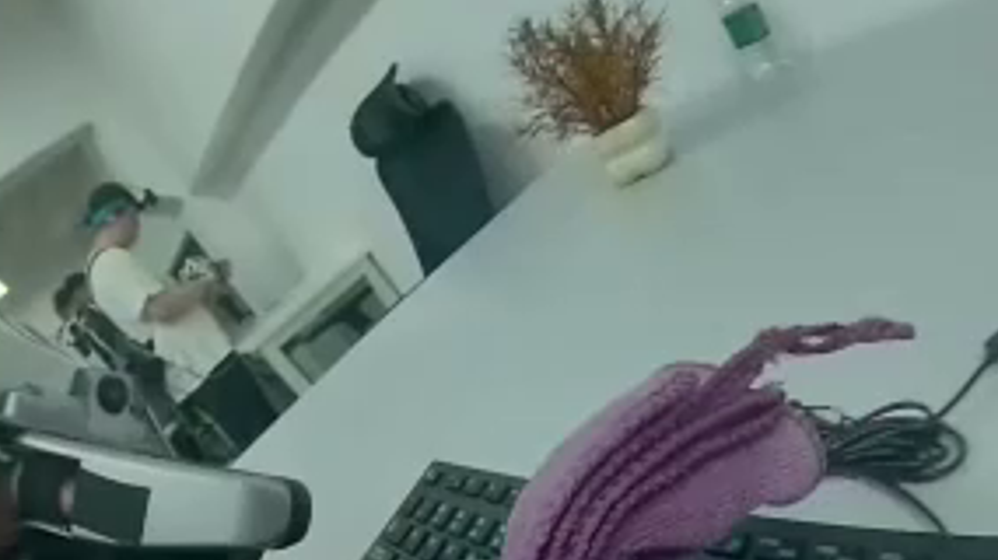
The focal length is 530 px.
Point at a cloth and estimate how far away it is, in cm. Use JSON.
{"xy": [709, 442], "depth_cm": 10.2}
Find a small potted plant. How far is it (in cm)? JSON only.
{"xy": [583, 64], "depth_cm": 62.3}
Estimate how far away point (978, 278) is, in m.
0.222
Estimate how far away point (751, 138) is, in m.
0.583
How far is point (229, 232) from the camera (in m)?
2.696
